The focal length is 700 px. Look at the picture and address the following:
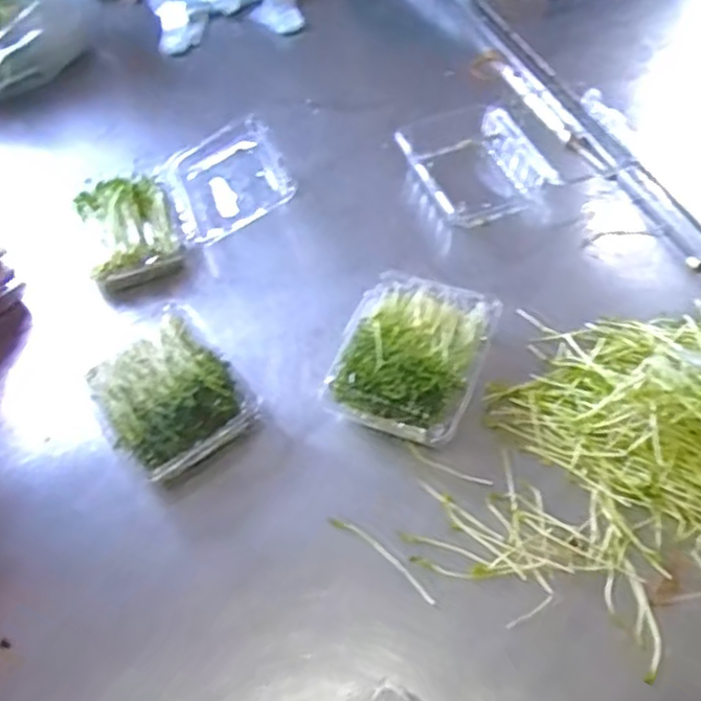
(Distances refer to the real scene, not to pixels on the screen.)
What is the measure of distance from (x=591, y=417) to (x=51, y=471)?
513mm

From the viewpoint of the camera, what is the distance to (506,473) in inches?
24.79

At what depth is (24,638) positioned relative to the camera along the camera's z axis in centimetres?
59.5

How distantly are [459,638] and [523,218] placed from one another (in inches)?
18.97

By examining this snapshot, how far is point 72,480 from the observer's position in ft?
2.215

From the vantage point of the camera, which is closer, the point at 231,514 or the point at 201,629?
the point at 201,629

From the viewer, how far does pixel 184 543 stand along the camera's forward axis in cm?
62.2

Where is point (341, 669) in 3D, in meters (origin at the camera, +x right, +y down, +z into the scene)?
(-0.007, 0.249, 0.551)

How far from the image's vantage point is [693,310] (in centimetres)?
73.2

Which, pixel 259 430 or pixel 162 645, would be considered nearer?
pixel 162 645

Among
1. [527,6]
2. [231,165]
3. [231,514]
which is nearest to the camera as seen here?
[231,514]

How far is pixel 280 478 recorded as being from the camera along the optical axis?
2.137 ft

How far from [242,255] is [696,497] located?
20.73 inches

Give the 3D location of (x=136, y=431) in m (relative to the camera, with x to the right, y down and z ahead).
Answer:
(-0.193, 0.073, 0.637)

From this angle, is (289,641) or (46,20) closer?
(289,641)

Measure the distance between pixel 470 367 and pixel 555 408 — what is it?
9.1 centimetres

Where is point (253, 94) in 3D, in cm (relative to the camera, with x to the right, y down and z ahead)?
(-14.2, -37.6, 103.6)

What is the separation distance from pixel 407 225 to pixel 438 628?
17.76 inches

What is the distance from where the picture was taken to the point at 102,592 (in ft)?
1.980

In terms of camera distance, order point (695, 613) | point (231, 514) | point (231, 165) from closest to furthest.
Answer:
point (695, 613), point (231, 514), point (231, 165)

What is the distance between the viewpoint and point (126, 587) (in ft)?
1.980

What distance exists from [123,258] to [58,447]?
0.219 metres

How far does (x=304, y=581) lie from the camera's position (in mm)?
594
